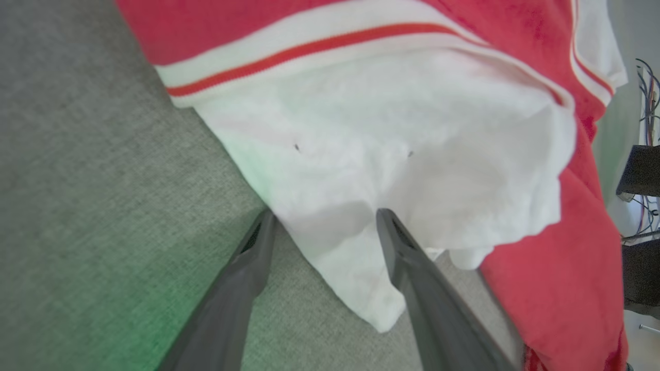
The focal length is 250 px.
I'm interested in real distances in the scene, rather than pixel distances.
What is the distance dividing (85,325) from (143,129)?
70mm

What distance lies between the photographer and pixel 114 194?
86 millimetres

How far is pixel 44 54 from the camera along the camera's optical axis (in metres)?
0.080

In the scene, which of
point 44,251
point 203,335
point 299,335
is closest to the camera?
point 203,335

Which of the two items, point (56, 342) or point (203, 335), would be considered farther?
point (56, 342)

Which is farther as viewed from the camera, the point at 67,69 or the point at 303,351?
the point at 303,351

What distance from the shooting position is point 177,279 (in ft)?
0.305

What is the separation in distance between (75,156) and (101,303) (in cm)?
5.1

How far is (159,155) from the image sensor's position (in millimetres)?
91

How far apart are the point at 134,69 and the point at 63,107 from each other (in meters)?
0.026

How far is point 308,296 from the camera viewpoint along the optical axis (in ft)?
0.367

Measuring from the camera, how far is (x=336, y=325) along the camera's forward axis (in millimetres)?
118

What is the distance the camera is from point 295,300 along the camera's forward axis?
0.359 feet

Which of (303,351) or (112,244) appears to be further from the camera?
(303,351)

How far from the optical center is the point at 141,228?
0.292 feet

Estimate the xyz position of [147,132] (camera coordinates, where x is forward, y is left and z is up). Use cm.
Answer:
(9.0, 6.4, 1.6)

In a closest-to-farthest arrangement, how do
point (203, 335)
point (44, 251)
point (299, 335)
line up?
point (203, 335) < point (44, 251) < point (299, 335)

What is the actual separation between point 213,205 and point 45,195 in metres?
0.052

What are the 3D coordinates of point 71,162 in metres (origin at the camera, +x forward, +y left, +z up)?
(0.082, 0.085, 0.005)

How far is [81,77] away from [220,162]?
0.174 ft

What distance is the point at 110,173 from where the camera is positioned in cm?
8.6

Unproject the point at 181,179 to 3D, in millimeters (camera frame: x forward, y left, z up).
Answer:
(94, 54, 0)
